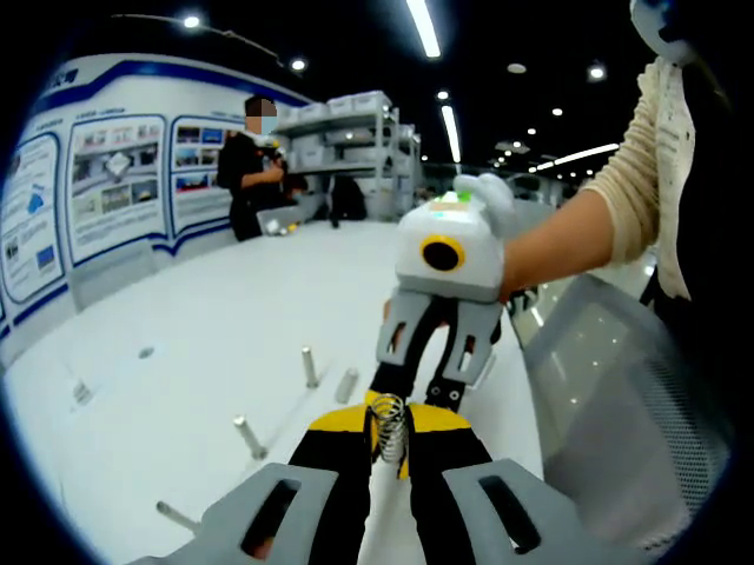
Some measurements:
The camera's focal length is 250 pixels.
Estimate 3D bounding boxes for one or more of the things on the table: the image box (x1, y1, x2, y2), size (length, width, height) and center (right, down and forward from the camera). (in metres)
- metal cylinder: [233, 416, 267, 459]; [0.016, 0.007, 0.057]; [-0.113, 0.142, 0.171] m

